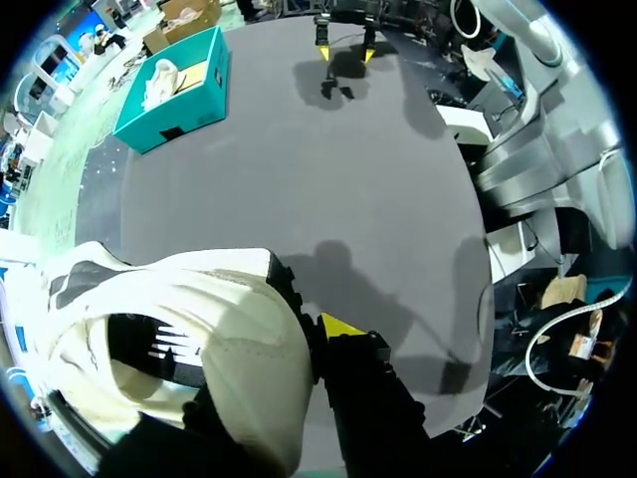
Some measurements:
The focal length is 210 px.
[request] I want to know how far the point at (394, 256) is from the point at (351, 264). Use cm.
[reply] Approx. 9.3cm.
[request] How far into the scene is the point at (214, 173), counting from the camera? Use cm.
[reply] Approx. 43.4cm.
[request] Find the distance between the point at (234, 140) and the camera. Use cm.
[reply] Approx. 44.5cm.
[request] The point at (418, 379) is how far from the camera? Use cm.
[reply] Approx. 37.4cm.
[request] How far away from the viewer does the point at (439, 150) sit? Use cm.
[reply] Approx. 44.5cm.
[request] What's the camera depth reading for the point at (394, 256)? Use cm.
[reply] Approx. 41.2cm.
